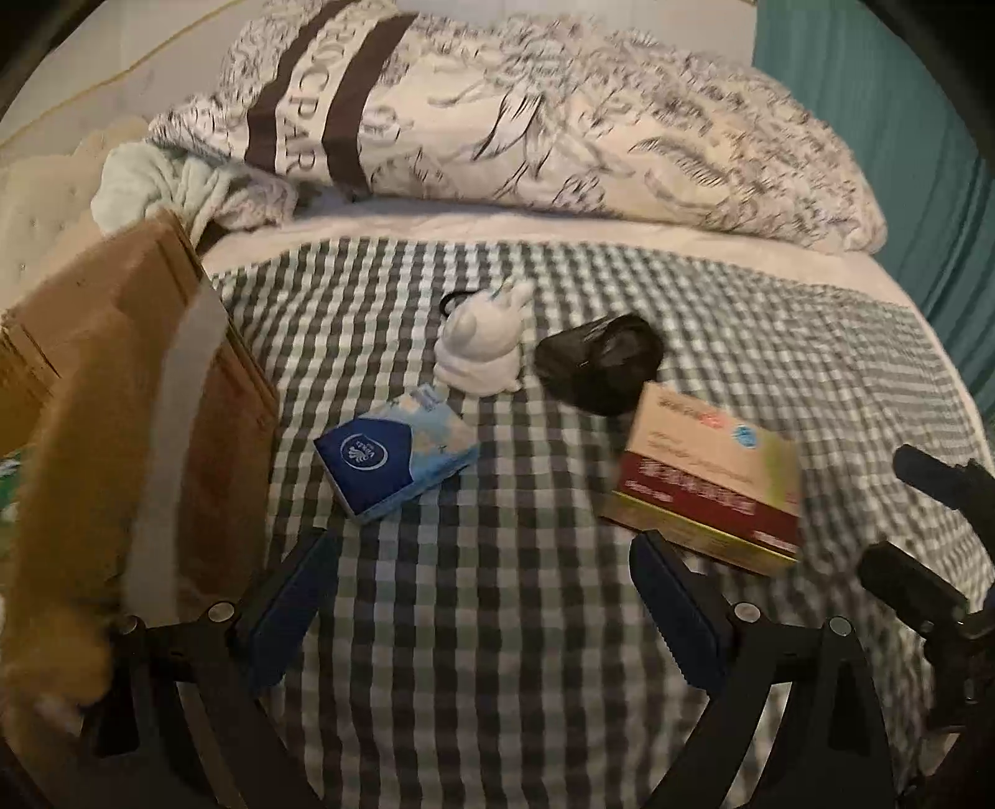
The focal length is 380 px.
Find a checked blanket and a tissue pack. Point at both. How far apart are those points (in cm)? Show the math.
Checked blanket: at (485, 658), depth ≈ 14.3 cm
Tissue pack: at (402, 447), depth ≈ 18.1 cm
Gap across the image ≈ 9.8 cm
Depth gap = 18.1 − 14.3 = 3.8 cm
Distance = √(gap across the image² + depth gap²) = √(9.8² + 3.8²) = 10.5 cm
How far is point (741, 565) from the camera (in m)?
0.152
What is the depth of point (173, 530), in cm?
9.2
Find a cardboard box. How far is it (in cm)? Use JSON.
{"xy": [709, 478], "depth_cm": 15.7}
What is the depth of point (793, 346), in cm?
24.9
